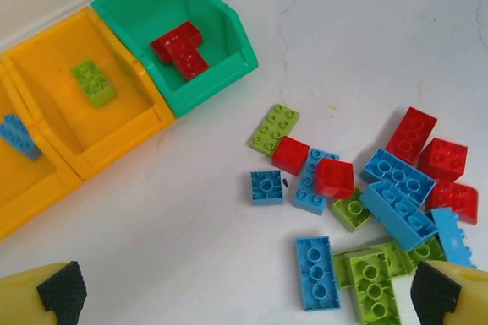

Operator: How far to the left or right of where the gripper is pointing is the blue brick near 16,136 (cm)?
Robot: left by 27
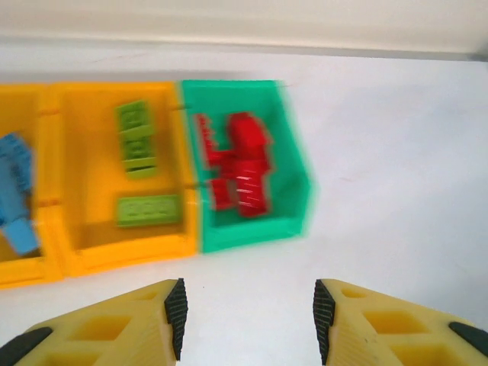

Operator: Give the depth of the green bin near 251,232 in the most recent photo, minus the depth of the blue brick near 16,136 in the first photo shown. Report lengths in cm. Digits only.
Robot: -7
